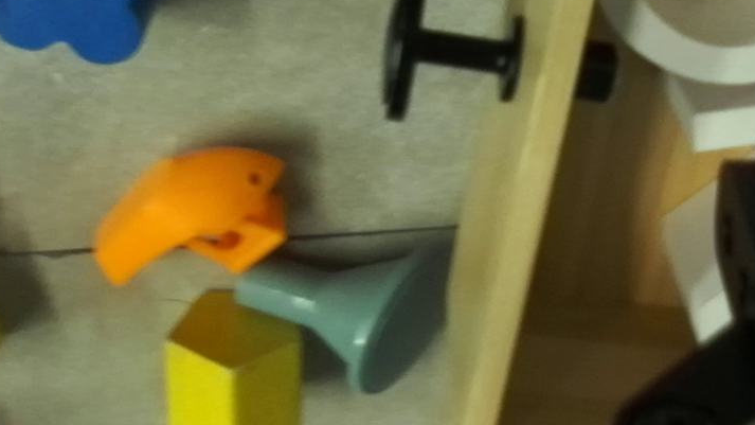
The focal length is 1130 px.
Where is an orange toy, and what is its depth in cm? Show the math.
Position in the image: (202, 205)
Endpoints: (101, 223), (283, 204)
Span in pixels = √((283 − 101)² + (223 − 204)²) = 183 px
True span ≈ 5.3 cm
Distance = focal length × true span / span in pixels = 1130 × 5.3 / 183 = 32.7 cm
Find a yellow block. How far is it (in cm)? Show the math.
Position in the image: (237, 348)
Endpoints: (167, 381), (301, 381)
Span in pixels = 301 − 167 = 134 px
True span ≈ 4.0 cm
Distance = focal length × true span / span in pixels = 1130 × 4.0 / 134 = 33.7 cm
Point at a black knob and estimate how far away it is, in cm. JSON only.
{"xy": [414, 46], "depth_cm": 20.7}
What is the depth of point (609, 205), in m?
0.270
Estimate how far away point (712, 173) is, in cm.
27.1
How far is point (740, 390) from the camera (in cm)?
10.9
